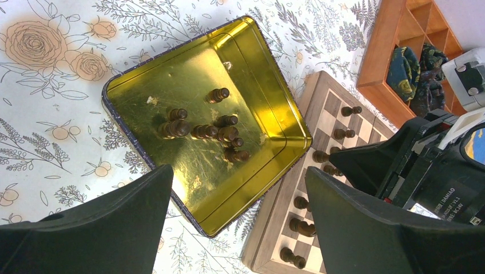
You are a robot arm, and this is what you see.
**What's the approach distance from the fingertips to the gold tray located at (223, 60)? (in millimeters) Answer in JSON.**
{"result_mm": 179}

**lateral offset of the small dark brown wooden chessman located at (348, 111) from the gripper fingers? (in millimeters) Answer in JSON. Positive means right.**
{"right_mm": 158}

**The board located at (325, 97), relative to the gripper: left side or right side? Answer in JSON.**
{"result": "right"}

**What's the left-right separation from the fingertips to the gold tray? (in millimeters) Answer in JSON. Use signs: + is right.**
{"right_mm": -22}

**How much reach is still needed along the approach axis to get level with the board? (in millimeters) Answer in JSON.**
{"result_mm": 195}

